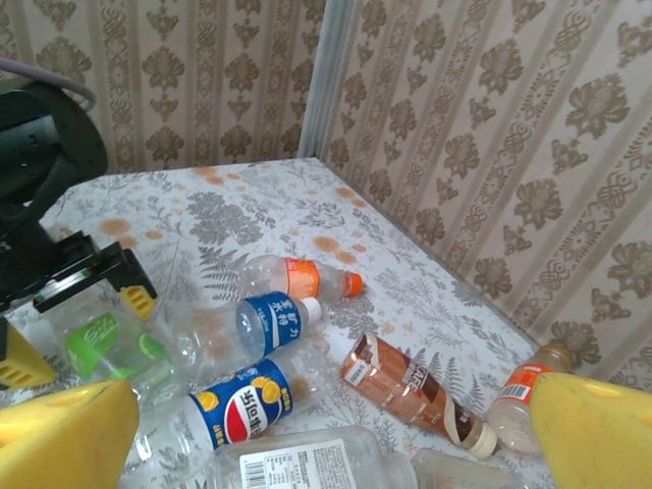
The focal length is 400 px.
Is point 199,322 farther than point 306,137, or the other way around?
point 306,137

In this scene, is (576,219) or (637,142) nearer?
(637,142)

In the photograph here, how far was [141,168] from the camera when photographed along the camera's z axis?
2.428ft

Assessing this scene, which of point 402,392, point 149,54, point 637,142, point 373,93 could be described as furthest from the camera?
point 373,93

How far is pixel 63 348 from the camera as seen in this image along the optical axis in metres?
0.347

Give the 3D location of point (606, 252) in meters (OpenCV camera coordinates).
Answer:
(0.339, 0.010, 0.480)

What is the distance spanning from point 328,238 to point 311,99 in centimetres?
36.6

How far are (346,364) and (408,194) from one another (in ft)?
1.375

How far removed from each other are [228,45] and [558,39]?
51.5cm

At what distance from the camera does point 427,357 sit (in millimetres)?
486

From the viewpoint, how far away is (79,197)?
589mm

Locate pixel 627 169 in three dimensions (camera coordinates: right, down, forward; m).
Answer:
(0.340, -0.085, 0.449)

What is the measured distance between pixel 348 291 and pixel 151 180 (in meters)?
0.392

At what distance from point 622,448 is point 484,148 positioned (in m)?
0.579

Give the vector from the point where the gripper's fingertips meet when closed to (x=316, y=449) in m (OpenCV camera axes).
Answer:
(-0.011, 0.128, 0.221)

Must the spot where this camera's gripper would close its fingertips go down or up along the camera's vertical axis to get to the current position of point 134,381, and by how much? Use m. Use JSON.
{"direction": "down", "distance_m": 0.082}

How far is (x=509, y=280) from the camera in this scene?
1.948ft

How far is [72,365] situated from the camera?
345 mm

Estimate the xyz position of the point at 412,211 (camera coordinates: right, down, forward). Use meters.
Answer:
(0.152, -0.060, 0.730)

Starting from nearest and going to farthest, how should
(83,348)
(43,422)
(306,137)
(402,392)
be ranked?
(43,422) < (83,348) < (402,392) < (306,137)

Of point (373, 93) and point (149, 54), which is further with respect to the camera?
point (373, 93)

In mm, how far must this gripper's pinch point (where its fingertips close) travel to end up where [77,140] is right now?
255

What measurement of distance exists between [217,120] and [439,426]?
65.2 cm

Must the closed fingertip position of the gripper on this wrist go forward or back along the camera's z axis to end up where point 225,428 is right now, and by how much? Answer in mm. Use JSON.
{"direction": "forward", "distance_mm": 219}

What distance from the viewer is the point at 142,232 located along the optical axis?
1.818 ft

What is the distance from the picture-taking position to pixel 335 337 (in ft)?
1.575

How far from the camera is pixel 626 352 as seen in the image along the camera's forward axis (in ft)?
1.583
